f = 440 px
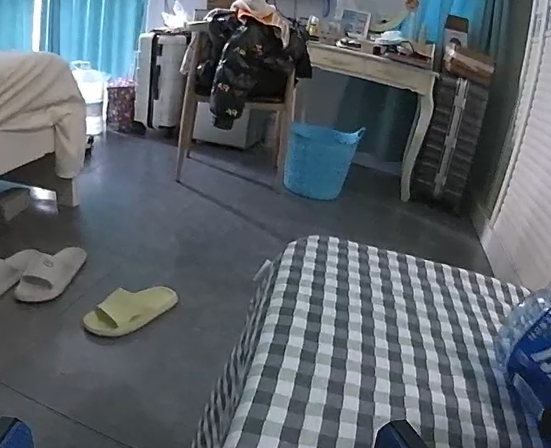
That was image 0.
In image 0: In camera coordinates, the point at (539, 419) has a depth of 23 cm.
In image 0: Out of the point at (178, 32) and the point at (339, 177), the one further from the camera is the point at (178, 32).
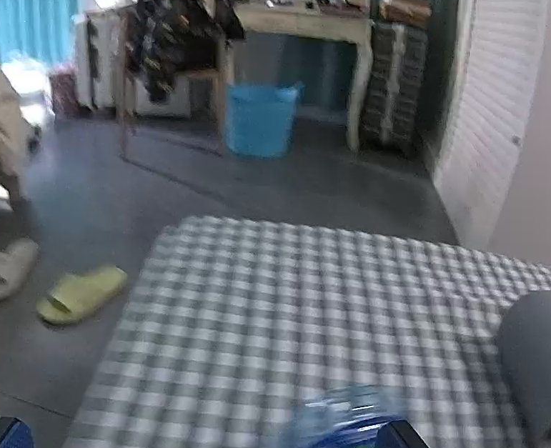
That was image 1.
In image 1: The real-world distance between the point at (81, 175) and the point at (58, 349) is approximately 104 cm.
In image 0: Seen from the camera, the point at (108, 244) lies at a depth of 135 cm.
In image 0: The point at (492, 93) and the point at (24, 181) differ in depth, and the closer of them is the point at (24, 181).
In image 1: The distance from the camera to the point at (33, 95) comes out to 237 cm.
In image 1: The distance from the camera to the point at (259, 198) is 169 cm.
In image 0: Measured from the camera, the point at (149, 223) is 153 cm away.
